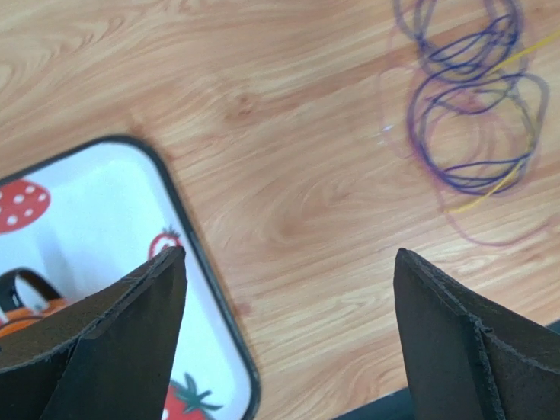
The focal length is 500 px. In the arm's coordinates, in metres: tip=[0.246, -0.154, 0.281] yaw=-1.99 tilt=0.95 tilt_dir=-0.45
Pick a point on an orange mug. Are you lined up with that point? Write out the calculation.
Orange mug: pixel (16, 315)
Spot straight below the gripper: (277, 245)
Offset right in the image ≈ -0.177 m
Offset up in the image ≈ -0.048 m
Image right, in the arm's axes = (cos(yaw), sin(yaw)) = (cos(-1.99), sin(-1.99)) = (-0.407, -0.913)
Image up, in the arm's axes = (-sin(yaw), cos(yaw)) = (0.913, -0.407)
Move = offset right × image right + offset up × image up = -0.177 × (-0.407, -0.913) + (-0.048) × (0.913, -0.407) = (0.028, 0.181) m
Goal = tip + move = (0.246, -0.154) + (0.028, 0.181) = (0.274, 0.027) m
Distance to move = √(0.028² + 0.181²) = 0.183 m
Lined up (within 0.02 m)? 0.183 ≥ 0.02, so no
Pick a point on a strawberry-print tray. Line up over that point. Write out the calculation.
Strawberry-print tray: pixel (2, 256)
Spot straight below the gripper: (277, 245)
Offset right in the image ≈ -0.228 m
Offset up in the image ≈ -0.013 m
Image right, in the arm's axes = (cos(yaw), sin(yaw)) = (cos(-1.99), sin(-1.99)) = (-0.407, -0.913)
Image up, in the arm's axes = (-sin(yaw), cos(yaw)) = (0.913, -0.407)
Move = offset right × image right + offset up × image up = -0.228 × (-0.407, -0.913) + (-0.013) × (0.913, -0.407) = (0.081, 0.213) m
Goal = tip + move = (0.246, -0.154) + (0.081, 0.213) = (0.327, 0.059) m
Distance to move = √(0.081² + 0.213²) = 0.228 m
Lined up to begin with (within 0.02 m)? 0.228 ≥ 0.02, so no
